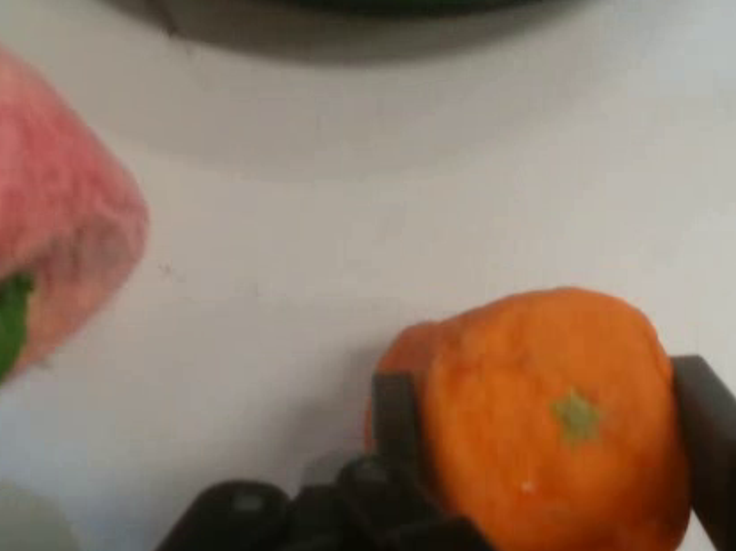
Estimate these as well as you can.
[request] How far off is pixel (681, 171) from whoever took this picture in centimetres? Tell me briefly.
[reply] The camera sees pixel (681, 171) at a depth of 25.7 cm.
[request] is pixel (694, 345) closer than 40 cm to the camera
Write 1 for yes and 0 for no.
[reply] 1
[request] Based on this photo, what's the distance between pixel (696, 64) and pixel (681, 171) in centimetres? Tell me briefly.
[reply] Pixel (696, 64) and pixel (681, 171) sit about 2.7 cm from each other.
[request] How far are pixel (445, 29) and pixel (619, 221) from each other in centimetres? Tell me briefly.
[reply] In the real scene, pixel (445, 29) and pixel (619, 221) are separated by 6.2 cm, point to point.
